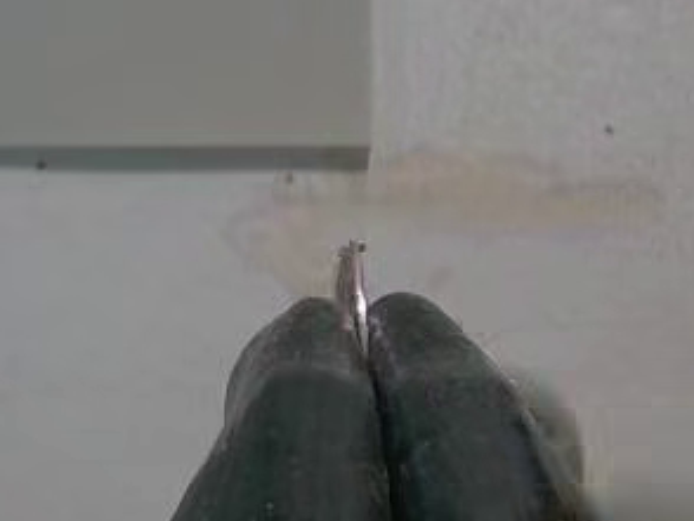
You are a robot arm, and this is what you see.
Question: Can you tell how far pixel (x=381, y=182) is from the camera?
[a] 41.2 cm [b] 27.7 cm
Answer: a

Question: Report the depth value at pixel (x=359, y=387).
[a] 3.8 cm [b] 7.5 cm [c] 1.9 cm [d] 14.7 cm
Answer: b

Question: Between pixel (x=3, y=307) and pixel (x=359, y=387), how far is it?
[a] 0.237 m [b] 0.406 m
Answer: b

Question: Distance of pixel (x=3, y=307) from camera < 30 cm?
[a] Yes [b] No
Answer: b

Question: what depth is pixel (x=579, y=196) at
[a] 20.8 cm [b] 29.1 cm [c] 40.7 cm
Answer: c

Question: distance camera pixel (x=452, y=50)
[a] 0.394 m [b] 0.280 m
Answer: a

